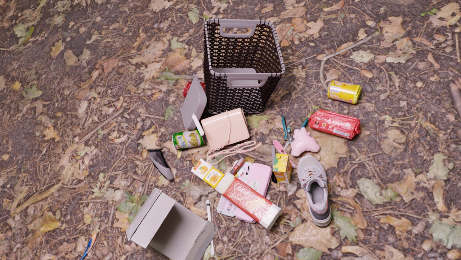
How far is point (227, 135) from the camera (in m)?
1.099
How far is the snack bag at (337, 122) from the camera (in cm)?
112.1
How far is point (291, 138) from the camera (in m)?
1.171
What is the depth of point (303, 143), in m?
1.107
